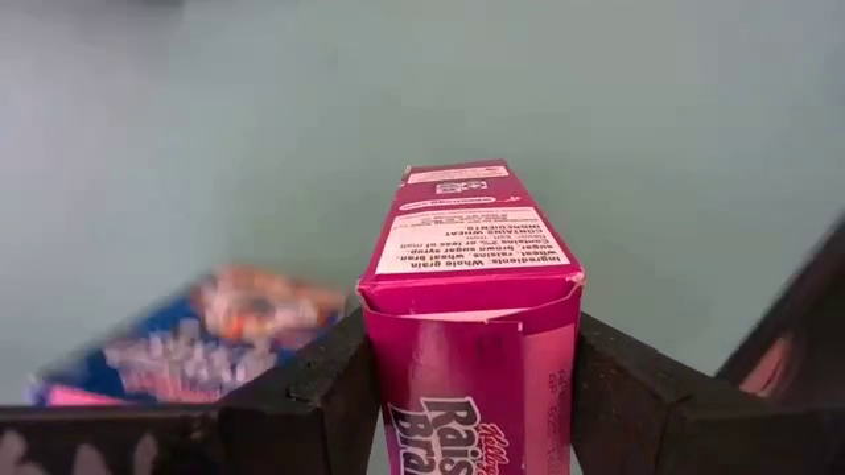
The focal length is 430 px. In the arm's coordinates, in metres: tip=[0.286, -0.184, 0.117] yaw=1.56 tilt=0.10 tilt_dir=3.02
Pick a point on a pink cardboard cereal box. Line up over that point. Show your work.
Pink cardboard cereal box: at (472, 317)
Going straight down, the gripper lands at: (465, 316)
Offset right in the picture ≈ -0.002 m
Offset up in the picture ≈ 0.014 m
Picture right, in the arm's axes = (cos(yaw), sin(yaw)) = (cos(1.56), sin(1.56)) = (0.011, 1.000)
Picture up, in the arm's axes = (-sin(yaw), cos(yaw)) = (-1.000, 0.011)
Move = offset right × picture right + offset up × picture up = -0.002 × (0.011, 1.000) + 0.014 × (-1.000, 0.011) = (-0.014, -0.002) m
Goal = tip + move = (0.286, -0.184) + (-0.014, -0.002) = (0.272, -0.186) m
Length of the move = √((-0.014)² + (-0.002)²) = 0.014 m
Already lined up (within 0.02 m)? 0.014 < 0.02, so yes
